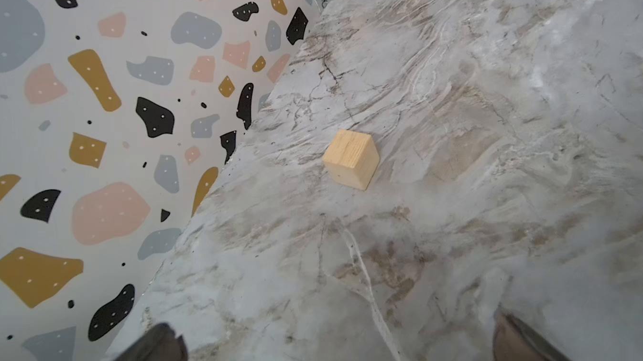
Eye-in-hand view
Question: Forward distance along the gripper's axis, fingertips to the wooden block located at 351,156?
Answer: roughly 14.6 centimeters

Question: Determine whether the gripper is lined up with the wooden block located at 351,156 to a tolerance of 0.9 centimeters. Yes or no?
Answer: no

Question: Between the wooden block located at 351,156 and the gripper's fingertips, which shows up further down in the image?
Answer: the gripper's fingertips

